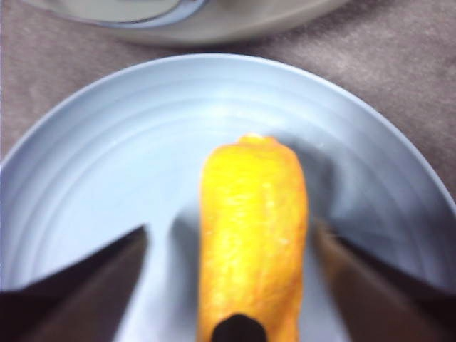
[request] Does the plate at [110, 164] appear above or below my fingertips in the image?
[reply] Above
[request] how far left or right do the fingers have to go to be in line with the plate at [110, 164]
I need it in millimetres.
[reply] Left: 58 mm
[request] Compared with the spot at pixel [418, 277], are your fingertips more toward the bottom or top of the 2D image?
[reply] Top
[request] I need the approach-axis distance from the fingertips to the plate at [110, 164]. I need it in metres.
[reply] 0.028 m
